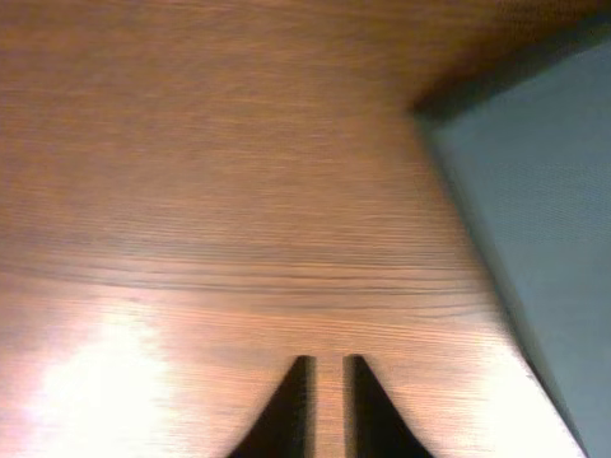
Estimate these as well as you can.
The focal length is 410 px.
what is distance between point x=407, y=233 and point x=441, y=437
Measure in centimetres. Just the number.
15.7
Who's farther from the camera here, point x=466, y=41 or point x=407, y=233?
point x=407, y=233
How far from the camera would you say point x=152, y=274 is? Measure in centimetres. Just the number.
26.7
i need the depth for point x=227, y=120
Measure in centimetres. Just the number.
23.1
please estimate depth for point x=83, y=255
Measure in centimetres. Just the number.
26.8
